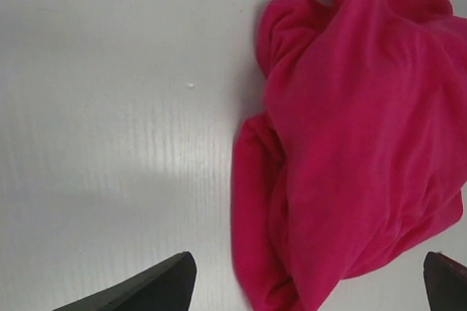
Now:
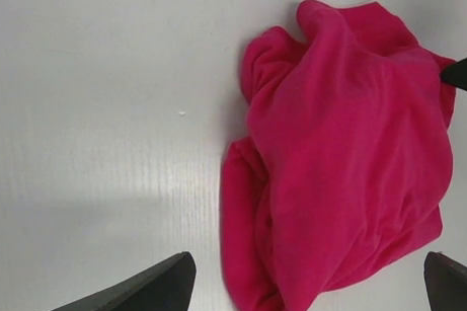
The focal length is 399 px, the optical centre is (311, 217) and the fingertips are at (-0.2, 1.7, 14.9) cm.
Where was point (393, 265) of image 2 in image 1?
[411, 251]
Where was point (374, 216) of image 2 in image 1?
[397, 204]
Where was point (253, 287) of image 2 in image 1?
[265, 277]
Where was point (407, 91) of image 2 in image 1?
[441, 66]
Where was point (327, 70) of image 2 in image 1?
[356, 40]
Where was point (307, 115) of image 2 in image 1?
[333, 92]
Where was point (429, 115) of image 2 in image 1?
[461, 93]
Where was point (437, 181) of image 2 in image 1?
[462, 164]
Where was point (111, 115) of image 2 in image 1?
[111, 87]
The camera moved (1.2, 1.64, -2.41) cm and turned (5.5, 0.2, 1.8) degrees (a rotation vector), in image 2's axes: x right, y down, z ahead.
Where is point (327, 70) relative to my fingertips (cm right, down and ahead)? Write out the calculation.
Same point in image 1: (356, 40)
Lens distortion: small
With the camera's turn undone = (356, 40) rotated by (-5.5, -0.2, -1.8) degrees = (348, 83)
Parallax in x = 348 − 327 = 21 px
Pixels from centre = 348 − 311 = 37 px
Depth = (focal length × move right − pixels from centre × move ahead) / parallax = (399 × 1.2 − 37 × (-2.41)) / 21 = (478.8 − (-89.17)) / 21 = 567.97 / 21 = 27.0 cm
Right of the camera = (x − centre x) × depth / focal length = (327 − 311) × 27.0 / 399 = 1.1 cm
Down from the camera = (y − centre y) × depth / focal length = (70 − 217) × 27.0 / 399 = -9.9 cm
Offset = (right, down, depth) − fingertips = (1.1, -9.9, 27.0) − (-0.2, 1.7, 14.9) = (1.3, -11.6, 12.1) cm
Between the fingers? no
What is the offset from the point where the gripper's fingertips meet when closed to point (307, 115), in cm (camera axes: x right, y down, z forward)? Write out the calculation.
Same point in image 1: (333, 92)
Lens distortion: small
With the camera's turn undone = (333, 92) rotated by (-5.5, -0.2, -1.8) degrees = (328, 132)
Parallax in x = 328 − 307 = 21 px
Pixels from centre = 328 − 311 = 17 px
Depth = (focal length × move right − pixels from centre × move ahead) / parallax = (399 × 1.2 − 17 × (-2.41)) / 21 = (478.8 − (-40.97)) / 21 = 519.77 / 21 = 24.8 cm
Right of the camera = (x − centre x) × depth / focal length = (307 − 311) × 24.8 / 399 = -0.2 cm
Down from the camera = (y − centre y) × depth / focal length = (115 − 217) × 24.8 / 399 = -6.3 cm
Offset = (right, down, depth) − fingertips = (-0.2, -6.3, 24.8) − (-0.2, 1.7, 14.9) = (0.0, -8.0, 9.9) cm
Between the fingers? no
